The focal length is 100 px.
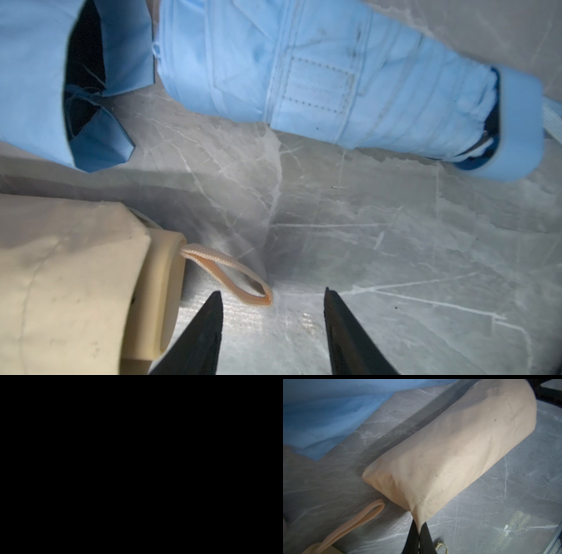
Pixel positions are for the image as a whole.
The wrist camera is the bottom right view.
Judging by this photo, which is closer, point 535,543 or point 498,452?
point 498,452

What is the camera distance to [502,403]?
0.295 ft

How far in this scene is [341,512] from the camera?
93 mm

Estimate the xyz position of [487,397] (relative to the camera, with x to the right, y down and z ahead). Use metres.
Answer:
(0.064, -0.059, 0.092)

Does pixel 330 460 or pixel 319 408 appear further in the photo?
pixel 330 460

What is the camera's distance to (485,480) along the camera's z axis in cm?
14.4

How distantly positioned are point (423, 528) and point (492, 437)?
9.4 centimetres

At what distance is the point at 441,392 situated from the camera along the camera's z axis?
114mm

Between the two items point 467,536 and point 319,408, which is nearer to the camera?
point 319,408

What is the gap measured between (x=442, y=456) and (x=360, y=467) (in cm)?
7.8

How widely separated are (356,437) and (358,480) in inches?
1.50

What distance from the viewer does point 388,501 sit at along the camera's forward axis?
10.5cm

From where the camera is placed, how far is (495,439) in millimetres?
89

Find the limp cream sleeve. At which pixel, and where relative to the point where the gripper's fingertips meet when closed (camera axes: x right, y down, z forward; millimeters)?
[449,454], offset (24, -58, -16)

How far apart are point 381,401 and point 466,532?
0.183 metres

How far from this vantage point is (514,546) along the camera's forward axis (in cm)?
17.6

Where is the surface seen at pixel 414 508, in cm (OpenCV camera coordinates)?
(-0.3, 3.0, 7.3)

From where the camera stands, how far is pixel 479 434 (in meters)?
0.085
